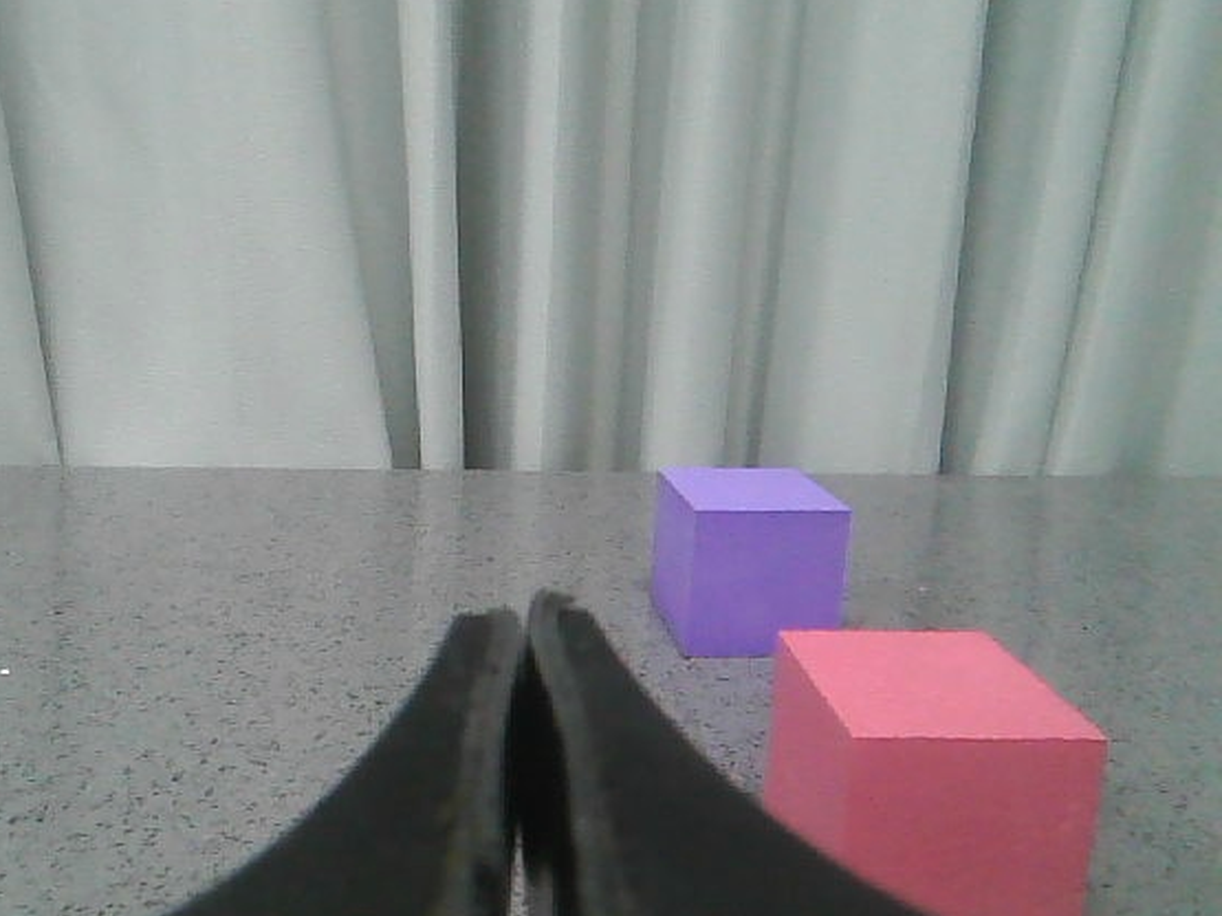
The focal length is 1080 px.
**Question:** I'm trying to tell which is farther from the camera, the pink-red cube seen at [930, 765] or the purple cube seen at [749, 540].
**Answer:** The purple cube

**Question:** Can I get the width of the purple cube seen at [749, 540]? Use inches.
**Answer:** 3.1 in

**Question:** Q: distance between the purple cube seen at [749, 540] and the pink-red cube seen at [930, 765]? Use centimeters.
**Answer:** 16.7 cm

